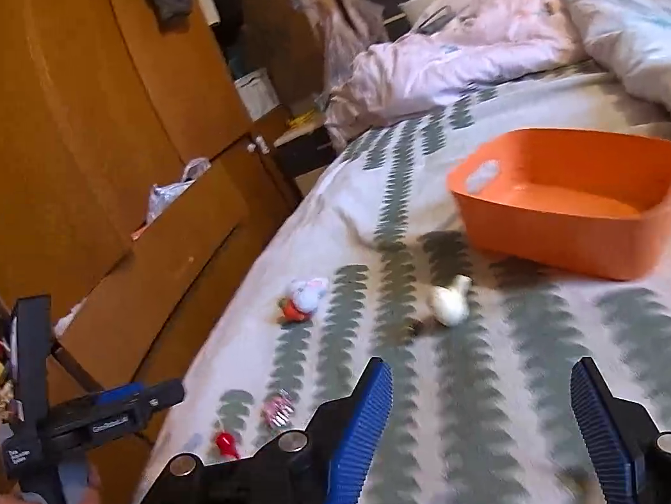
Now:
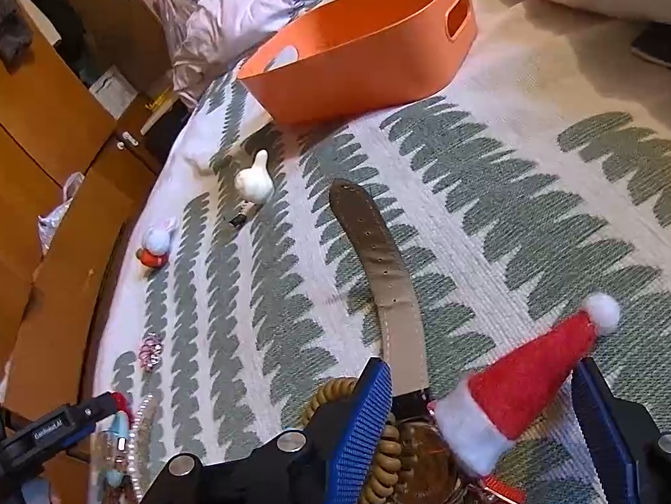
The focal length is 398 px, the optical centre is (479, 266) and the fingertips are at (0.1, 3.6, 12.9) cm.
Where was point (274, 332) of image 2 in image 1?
[470, 476]
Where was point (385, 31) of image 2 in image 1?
[621, 220]
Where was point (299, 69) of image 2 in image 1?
[513, 210]
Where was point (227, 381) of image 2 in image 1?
[393, 493]
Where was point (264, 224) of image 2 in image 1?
[456, 353]
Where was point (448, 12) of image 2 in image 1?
[668, 206]
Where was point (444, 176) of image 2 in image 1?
[654, 383]
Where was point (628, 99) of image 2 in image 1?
out of view
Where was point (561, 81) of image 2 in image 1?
out of view
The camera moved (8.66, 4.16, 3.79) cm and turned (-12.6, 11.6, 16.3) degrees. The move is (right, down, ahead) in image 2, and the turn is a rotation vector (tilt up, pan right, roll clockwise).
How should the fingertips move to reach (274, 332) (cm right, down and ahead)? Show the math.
Match in image 1: (470, 476)
Lens distortion: too large to triangulate
Estimated depth: about 18.8 cm
Right of the camera: about -10.9 cm
Down from the camera: about 3.5 cm
From the fingertips = (right, down, depth) - fingertips = (-10.9, 3.5, 18.8) - (0.1, 3.6, 12.9) = (-11.0, -0.1, 5.9) cm
Between the fingers? no
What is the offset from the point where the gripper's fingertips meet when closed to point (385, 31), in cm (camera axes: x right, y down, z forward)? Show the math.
Match in image 1: (621, 220)
Lens distortion: too large to triangulate
Estimated depth: about 21.0 cm
Right of the camera: about -5.9 cm
Down from the camera: about -14.5 cm
From the fingertips = (right, down, depth) - fingertips = (-5.9, -14.5, 21.0) - (0.1, 3.6, 12.9) = (-6.0, -18.1, 8.1) cm
Between the fingers? no
